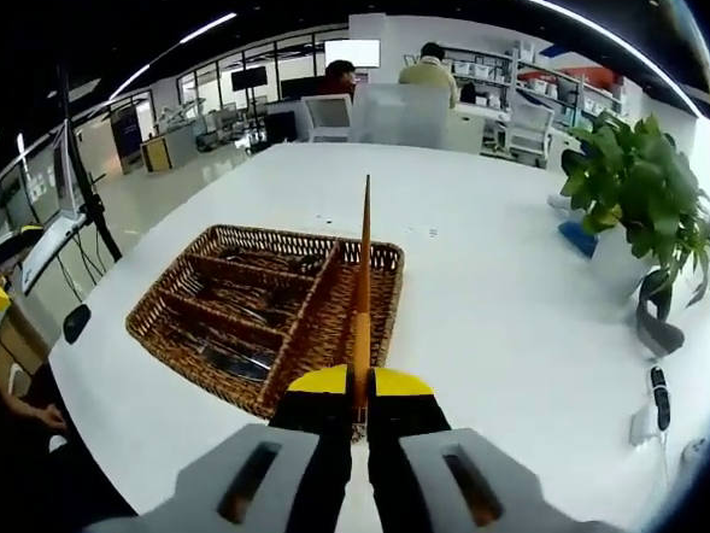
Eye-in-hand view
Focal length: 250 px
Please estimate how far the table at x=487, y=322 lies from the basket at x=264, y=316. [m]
0.298 meters
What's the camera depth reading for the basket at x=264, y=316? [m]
0.322 meters
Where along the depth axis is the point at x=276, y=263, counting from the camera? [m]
0.398 meters
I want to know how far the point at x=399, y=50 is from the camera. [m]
3.532 meters
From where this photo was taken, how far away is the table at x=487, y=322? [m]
0.301 meters
